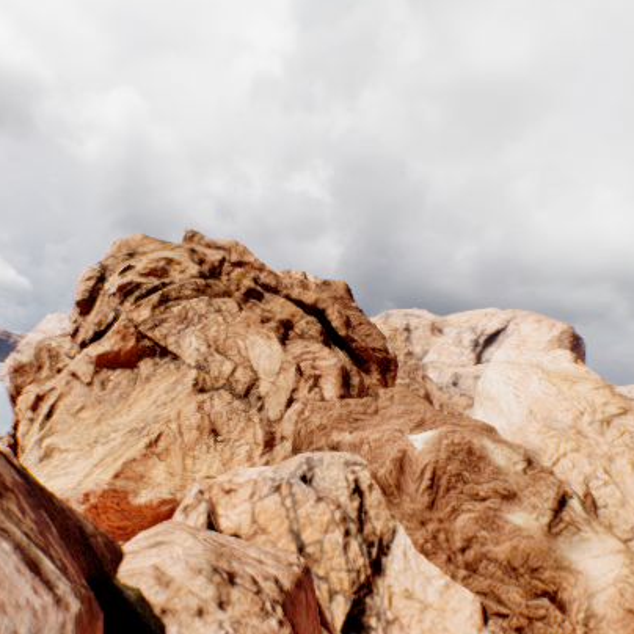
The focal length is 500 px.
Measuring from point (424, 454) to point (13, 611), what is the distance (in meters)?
27.3

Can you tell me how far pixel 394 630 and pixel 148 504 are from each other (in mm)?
16549

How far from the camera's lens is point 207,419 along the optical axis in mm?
35137

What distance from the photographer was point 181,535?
347 inches

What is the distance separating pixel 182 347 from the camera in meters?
38.6

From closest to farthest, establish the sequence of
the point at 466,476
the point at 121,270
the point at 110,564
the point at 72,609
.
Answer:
the point at 72,609
the point at 110,564
the point at 466,476
the point at 121,270

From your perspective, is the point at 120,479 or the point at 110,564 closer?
the point at 110,564

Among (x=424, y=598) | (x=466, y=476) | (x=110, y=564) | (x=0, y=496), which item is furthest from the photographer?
(x=466, y=476)

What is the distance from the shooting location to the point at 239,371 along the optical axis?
127ft

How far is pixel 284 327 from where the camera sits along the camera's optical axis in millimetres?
45249

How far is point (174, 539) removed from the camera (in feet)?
28.6

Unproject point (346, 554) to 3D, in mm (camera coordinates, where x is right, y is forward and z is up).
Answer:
(1453, 25711, -12395)

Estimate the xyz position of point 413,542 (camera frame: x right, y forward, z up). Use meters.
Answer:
(5.28, 27.61, -12.53)

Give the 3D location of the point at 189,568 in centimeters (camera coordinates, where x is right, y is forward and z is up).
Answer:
(-201, 764, -395)

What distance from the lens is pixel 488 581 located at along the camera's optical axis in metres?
25.7

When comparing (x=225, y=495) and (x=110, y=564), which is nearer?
(x=110, y=564)

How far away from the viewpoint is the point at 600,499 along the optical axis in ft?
103

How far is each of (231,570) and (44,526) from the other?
427 centimetres

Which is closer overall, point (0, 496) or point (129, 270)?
point (0, 496)

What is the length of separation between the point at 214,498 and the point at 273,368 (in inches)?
505

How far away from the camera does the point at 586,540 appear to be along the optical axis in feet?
86.5

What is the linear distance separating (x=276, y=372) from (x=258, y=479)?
1199 cm

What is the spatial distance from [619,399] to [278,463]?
24.0 m
